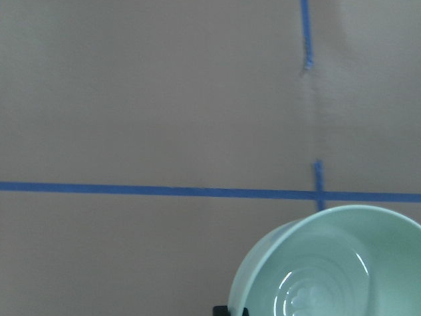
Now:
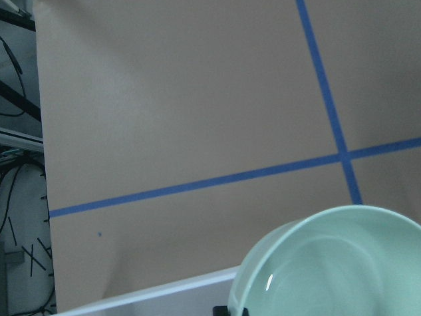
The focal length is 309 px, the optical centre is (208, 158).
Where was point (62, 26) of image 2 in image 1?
out of view
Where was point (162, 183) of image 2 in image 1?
out of view
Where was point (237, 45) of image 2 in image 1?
out of view
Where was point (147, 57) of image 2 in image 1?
out of view
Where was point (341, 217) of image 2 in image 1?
moved
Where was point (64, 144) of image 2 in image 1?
out of view
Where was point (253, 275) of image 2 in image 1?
moved
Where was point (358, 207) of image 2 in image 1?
moved
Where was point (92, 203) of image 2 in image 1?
out of view
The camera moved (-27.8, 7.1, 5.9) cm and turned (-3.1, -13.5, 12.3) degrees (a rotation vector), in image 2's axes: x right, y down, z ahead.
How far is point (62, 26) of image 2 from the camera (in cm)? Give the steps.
Match in image 1: out of view, so can't triangulate
Depth: about 47.6 cm
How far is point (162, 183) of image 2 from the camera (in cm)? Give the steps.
Match in image 1: out of view, so can't triangulate
Depth: about 39.3 cm
